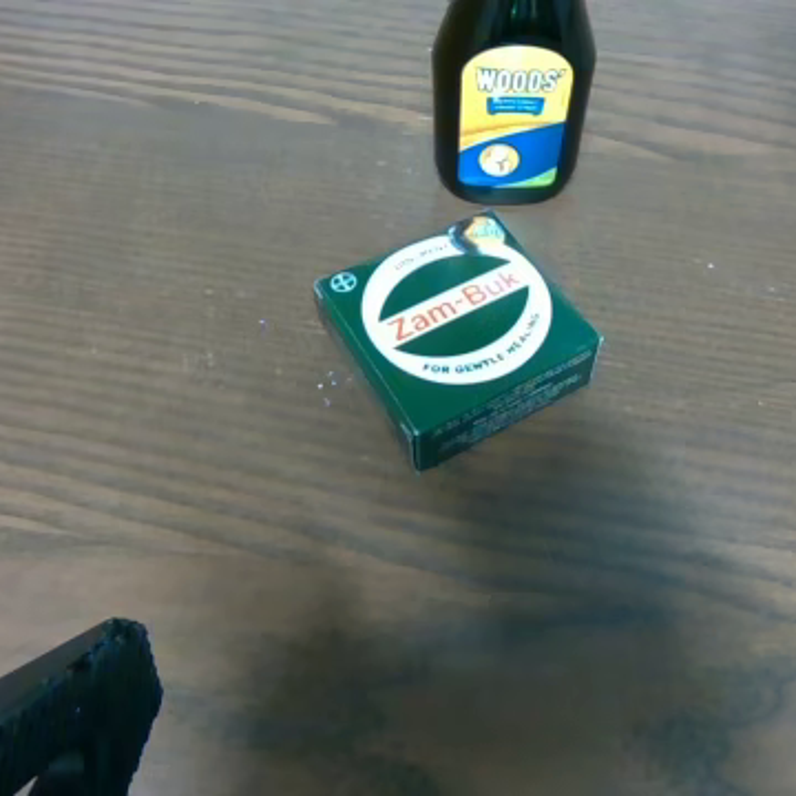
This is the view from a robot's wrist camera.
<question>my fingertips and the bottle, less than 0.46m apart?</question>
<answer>Yes</answer>
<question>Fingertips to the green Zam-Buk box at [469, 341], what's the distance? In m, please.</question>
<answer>Close to 0.125m.</answer>
